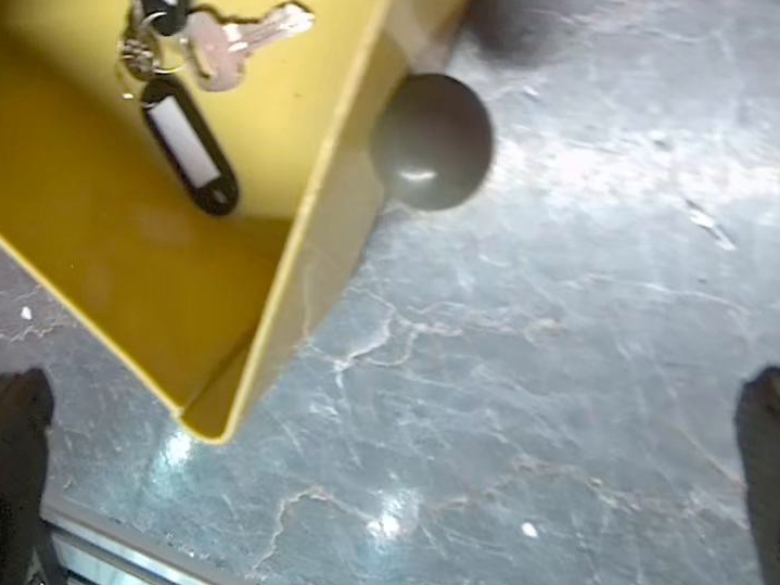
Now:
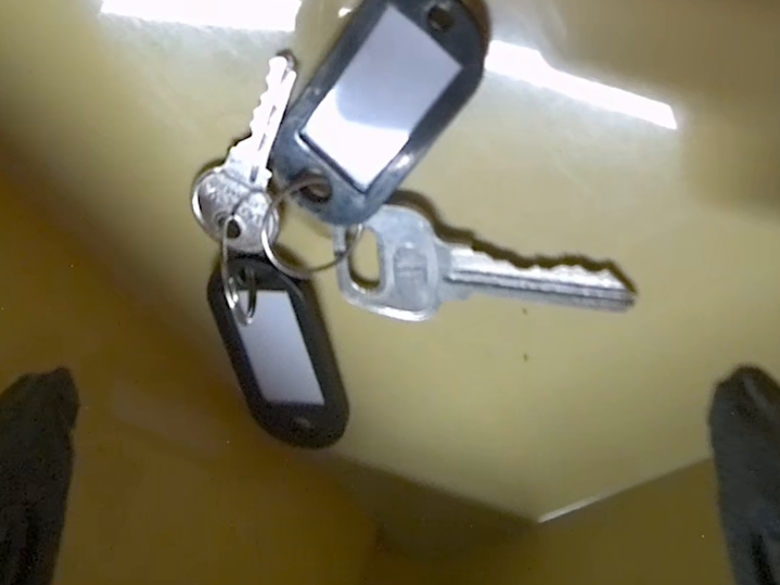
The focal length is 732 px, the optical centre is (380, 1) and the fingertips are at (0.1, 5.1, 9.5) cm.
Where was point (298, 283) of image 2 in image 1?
[177, 88]
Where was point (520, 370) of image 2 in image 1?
[297, 105]
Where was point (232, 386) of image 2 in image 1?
[177, 183]
